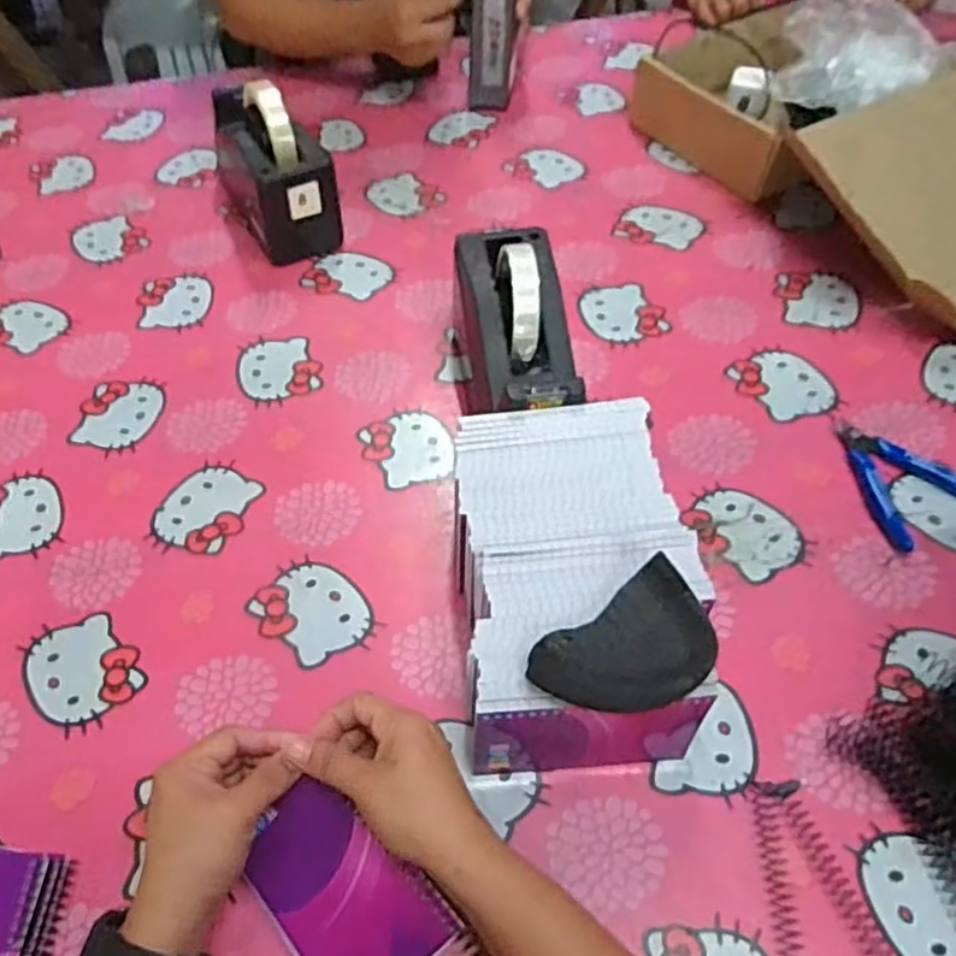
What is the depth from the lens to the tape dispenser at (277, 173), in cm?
76.3
